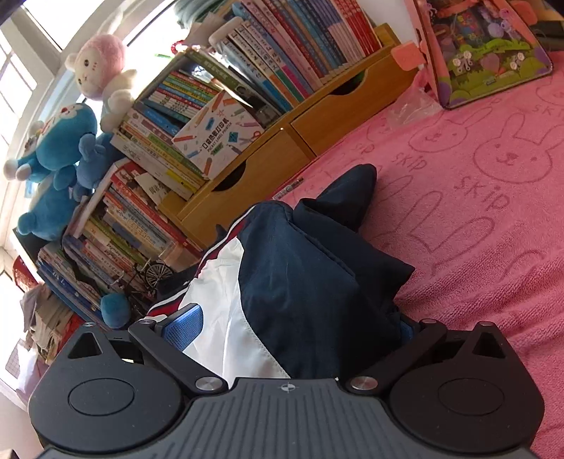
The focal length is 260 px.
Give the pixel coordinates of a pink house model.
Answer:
[483,53]

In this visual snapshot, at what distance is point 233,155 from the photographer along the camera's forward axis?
38.7 cm

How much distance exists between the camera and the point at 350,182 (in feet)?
0.771

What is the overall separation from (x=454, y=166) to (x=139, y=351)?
24.3cm

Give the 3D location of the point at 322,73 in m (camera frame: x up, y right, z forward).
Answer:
(0.282, 0.057, 0.373)

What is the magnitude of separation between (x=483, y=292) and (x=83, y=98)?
70.9cm

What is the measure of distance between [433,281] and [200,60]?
0.471 metres

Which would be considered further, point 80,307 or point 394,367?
point 80,307

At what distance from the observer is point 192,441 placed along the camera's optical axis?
3.7cm

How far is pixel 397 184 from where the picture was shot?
0.226m

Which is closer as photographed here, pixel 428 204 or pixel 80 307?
pixel 428 204

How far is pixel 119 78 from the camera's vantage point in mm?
355

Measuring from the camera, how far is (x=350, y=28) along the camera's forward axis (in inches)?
12.87

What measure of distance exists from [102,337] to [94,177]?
1.594 feet

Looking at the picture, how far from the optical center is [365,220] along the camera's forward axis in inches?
8.87

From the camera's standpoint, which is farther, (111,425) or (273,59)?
(273,59)

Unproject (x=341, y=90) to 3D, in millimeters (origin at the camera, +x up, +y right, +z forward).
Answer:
(237, 82, 354)

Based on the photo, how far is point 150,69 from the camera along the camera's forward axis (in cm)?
36.9

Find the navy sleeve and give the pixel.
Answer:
[317,275]
